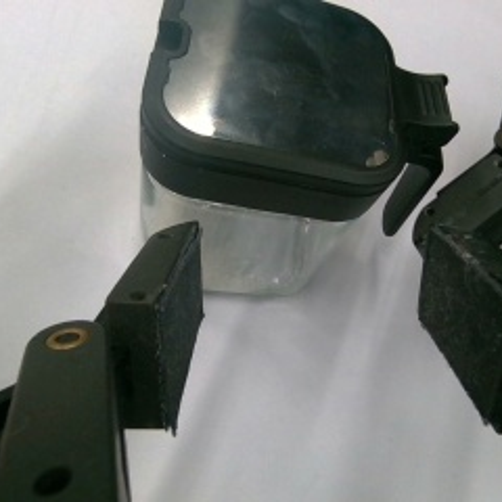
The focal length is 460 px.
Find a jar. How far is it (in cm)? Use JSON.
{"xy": [275, 126], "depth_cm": 12.4}
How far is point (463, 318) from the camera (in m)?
0.08
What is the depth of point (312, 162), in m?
0.12
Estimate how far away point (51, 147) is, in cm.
20.1
